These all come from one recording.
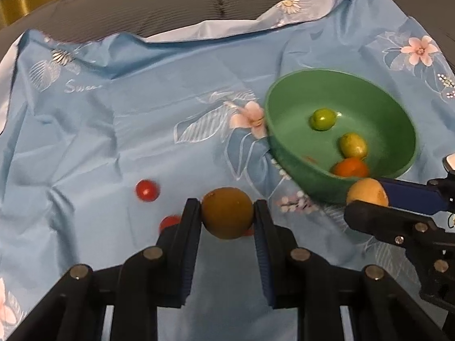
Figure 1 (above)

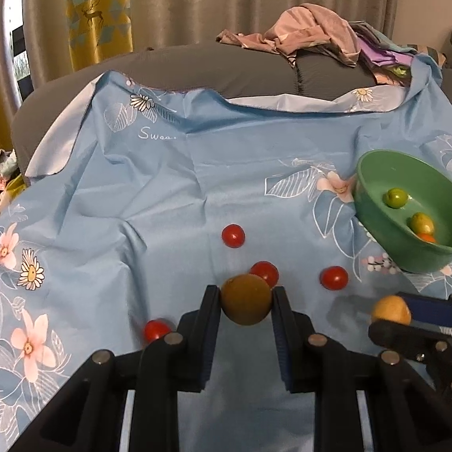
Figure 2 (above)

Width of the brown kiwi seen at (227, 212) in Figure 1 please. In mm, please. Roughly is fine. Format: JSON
{"result_mm": 24}
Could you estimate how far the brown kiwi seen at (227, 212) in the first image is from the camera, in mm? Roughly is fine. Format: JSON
{"result_mm": 108}
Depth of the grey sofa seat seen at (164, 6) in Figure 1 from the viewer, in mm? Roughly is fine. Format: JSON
{"result_mm": 506}
